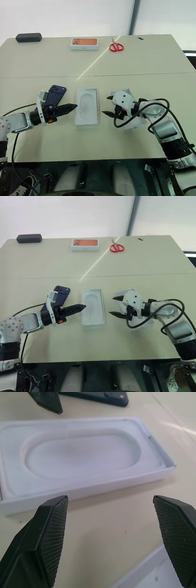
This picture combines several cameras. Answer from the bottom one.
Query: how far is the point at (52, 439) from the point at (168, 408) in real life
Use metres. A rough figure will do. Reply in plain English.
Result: As the crow flies, the point at (168, 408) to the point at (52, 439) is 0.26 metres.
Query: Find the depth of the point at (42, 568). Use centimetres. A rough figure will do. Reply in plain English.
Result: The range from the camera to the point at (42, 568) is 6 centimetres.
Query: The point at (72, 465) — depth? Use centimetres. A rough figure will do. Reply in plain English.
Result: The depth of the point at (72, 465) is 17 centimetres.
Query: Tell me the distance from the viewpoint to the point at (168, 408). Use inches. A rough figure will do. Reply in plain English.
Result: In this image, the depth of the point at (168, 408) is roughly 13 inches.
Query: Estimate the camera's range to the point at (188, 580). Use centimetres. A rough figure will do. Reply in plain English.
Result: The estimated depth of the point at (188, 580) from the camera is 7 centimetres.
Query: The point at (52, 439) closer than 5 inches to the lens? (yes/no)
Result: no
